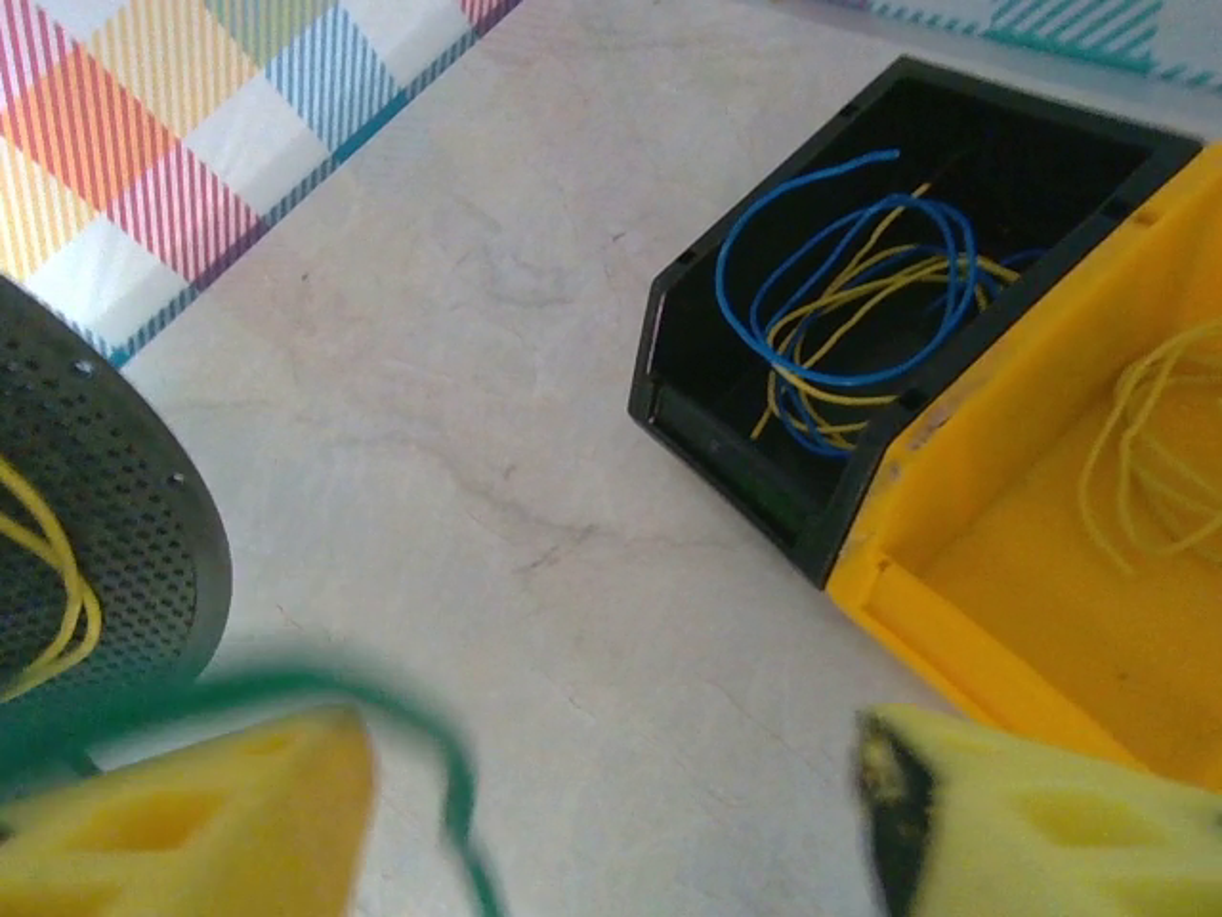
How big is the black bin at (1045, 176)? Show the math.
True span ≈ 18.2 cm
Edges: (702, 475), (1029, 96)
Span in pixels = √((1029 - 702)² + (475 - 96)²) = 501 px
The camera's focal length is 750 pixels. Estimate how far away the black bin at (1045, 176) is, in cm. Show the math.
Depth = focal length × true span / span in pixels = 750 × 18.2 / 501 = 27.2 cm
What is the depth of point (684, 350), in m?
0.321
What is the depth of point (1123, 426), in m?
0.264
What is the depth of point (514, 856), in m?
0.294
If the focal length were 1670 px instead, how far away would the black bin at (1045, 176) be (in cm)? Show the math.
Depth = focal length × true span / span in pixels = 1670 × 18.2 / 501 = 60.7 cm
